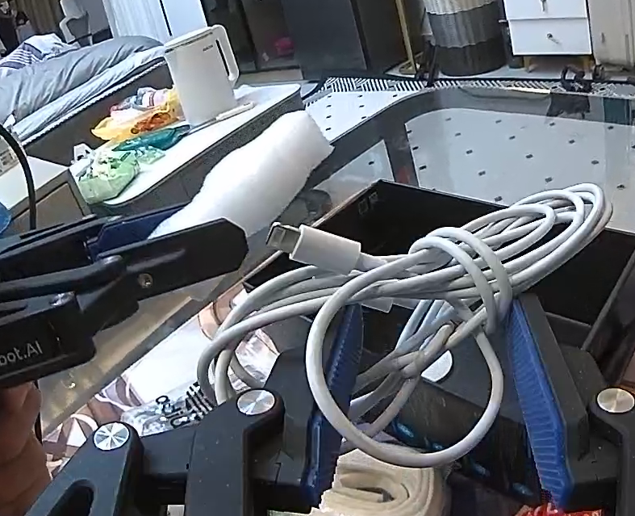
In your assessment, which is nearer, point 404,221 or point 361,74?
point 404,221

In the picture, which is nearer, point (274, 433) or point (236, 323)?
point (274, 433)

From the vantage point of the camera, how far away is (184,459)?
0.263ft

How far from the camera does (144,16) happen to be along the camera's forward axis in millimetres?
3132

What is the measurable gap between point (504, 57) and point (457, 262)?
2169mm

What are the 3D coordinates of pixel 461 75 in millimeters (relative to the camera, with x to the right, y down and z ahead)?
(615, -799, 2003)

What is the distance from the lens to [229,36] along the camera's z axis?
2.94 meters

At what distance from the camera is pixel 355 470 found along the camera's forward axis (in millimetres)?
210

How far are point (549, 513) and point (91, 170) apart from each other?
99.5 cm

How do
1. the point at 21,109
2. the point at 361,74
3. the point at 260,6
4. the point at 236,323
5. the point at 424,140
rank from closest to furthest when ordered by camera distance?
the point at 236,323
the point at 424,140
the point at 21,109
the point at 361,74
the point at 260,6

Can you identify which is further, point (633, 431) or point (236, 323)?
point (236, 323)

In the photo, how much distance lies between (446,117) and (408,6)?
1.94m

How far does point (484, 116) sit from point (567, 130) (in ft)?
0.37

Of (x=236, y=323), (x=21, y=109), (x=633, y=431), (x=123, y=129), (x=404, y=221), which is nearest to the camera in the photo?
(x=633, y=431)

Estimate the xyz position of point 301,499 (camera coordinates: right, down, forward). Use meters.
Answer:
(-0.004, 0.039, 0.073)

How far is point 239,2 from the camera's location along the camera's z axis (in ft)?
8.87

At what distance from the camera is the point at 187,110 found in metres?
1.20

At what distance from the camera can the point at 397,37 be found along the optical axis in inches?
89.28

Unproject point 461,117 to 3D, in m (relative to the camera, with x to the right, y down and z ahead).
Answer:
(0.174, -0.171, 0.568)

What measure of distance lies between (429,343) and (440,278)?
0.057 ft

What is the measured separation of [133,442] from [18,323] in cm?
6.4

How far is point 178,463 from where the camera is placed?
7.9 cm

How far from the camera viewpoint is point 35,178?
77.7cm
